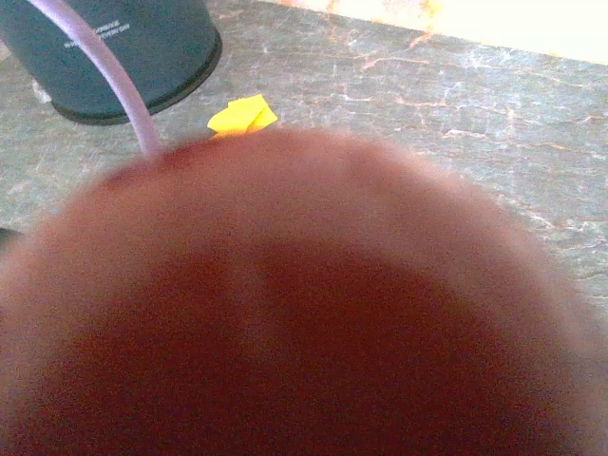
Query: Is the distance from the camera to the point at (x=215, y=71) greater than the distance to the point at (x=545, y=195)?
Result: yes
Query: How far off is the point at (x=402, y=52) from whoever took this picture?
Result: 17.3 inches
Query: please estimate depth for the point at (x=589, y=131)
Result: 13.5 inches
Query: What's the camera's distance to the point at (x=225, y=121)?
Result: 16.0 inches
Query: In this photo, does the point at (x=316, y=48) lie less than 40 inches from the point the shot was taken from?
Result: yes
Query: Looking at this photo, what's the depth of the point at (x=124, y=142)?
Result: 16.4 inches
Query: Could you work out the distance between the point at (x=225, y=121) and the point at (x=316, y=48)?
Result: 6.2 inches
